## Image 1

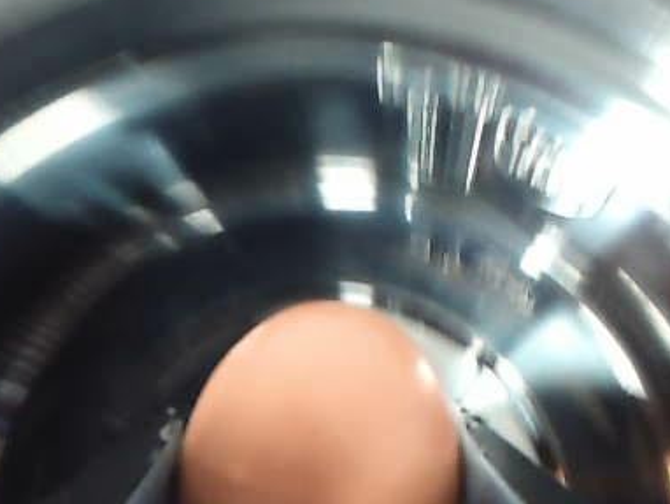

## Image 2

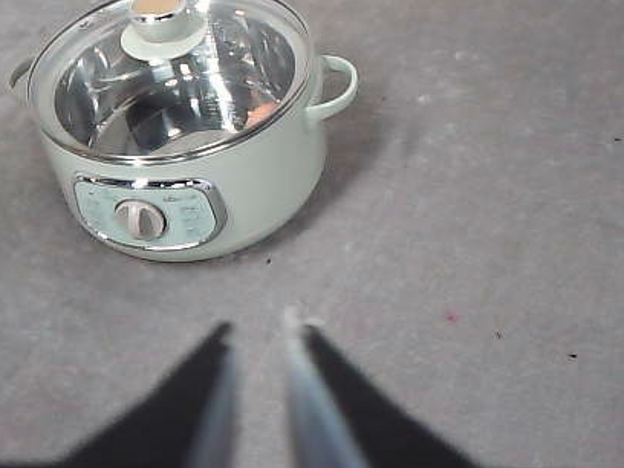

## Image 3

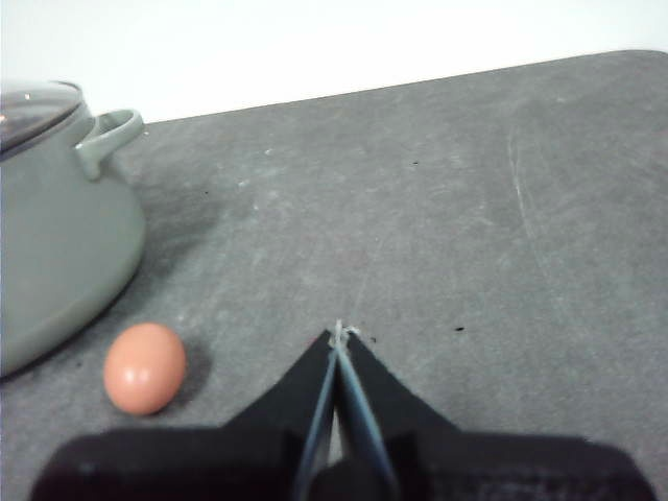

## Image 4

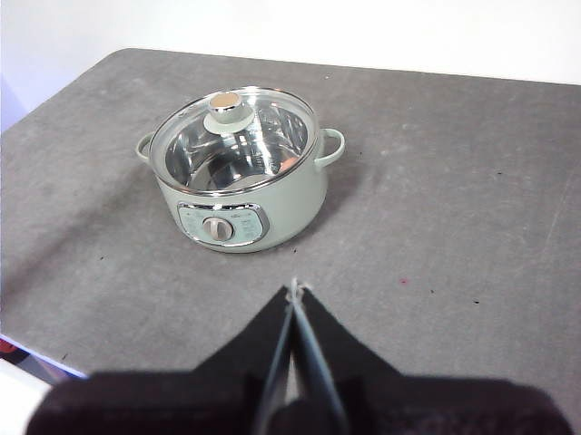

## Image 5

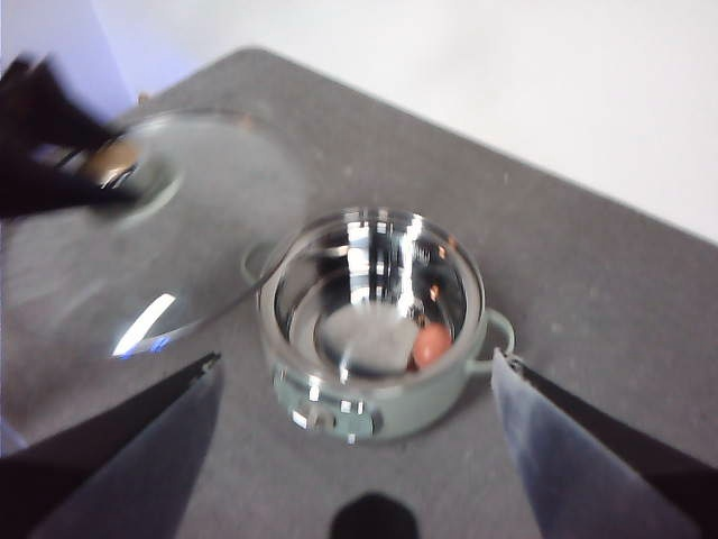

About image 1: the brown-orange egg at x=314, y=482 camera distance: 10.3 centimetres
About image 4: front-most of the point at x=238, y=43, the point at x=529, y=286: the point at x=529, y=286
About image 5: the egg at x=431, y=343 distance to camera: 54.6 centimetres
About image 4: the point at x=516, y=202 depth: 60.3 centimetres
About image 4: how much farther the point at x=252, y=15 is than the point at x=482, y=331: 47.9 centimetres
